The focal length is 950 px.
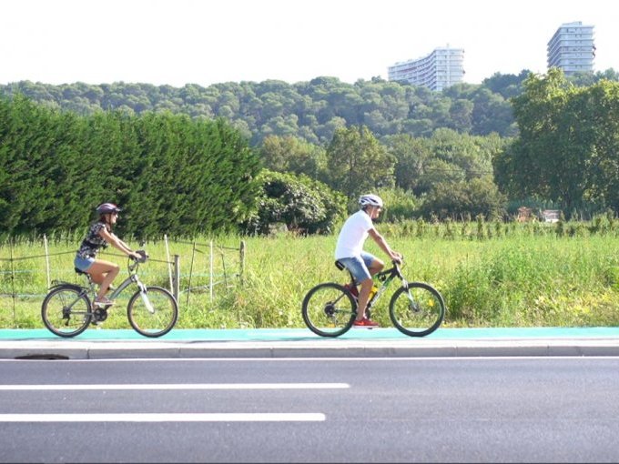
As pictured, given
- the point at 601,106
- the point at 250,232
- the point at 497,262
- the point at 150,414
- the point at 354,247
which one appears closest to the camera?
the point at 150,414

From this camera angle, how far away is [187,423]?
7.09 metres

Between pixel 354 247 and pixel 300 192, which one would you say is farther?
pixel 300 192

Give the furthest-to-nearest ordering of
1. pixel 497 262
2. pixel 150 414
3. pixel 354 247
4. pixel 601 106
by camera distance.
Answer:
pixel 601 106, pixel 497 262, pixel 354 247, pixel 150 414

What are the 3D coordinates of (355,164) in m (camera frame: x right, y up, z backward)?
(3.54, 5.22, -73.19)

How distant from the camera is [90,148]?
94.4 ft

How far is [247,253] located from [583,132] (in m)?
43.7

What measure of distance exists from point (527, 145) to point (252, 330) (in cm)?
5079

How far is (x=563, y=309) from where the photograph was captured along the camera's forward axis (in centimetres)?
1362

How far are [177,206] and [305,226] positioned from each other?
9.86m

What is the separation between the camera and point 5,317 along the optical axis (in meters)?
14.0

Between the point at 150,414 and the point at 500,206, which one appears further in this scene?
the point at 500,206

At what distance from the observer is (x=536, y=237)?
20.3m

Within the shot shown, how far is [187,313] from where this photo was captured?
1371cm

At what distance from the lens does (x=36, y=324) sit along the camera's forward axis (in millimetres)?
13430

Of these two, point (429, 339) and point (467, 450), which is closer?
point (467, 450)

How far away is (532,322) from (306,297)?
3679 mm

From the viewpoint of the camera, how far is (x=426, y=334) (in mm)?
11664

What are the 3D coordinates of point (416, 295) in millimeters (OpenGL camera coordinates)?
(1318, -780, -11719)

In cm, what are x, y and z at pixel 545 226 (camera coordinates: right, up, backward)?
(695, 17, -2797)

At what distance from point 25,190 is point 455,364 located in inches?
708

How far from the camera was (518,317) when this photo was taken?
1339cm

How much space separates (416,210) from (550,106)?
11505 mm
